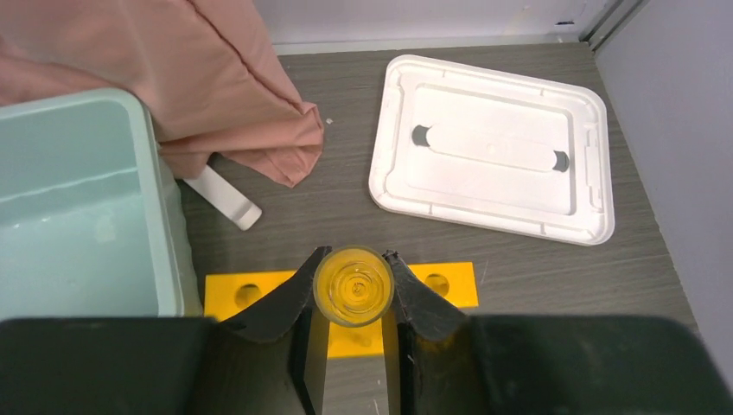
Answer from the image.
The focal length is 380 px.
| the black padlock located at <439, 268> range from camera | not in this picture |
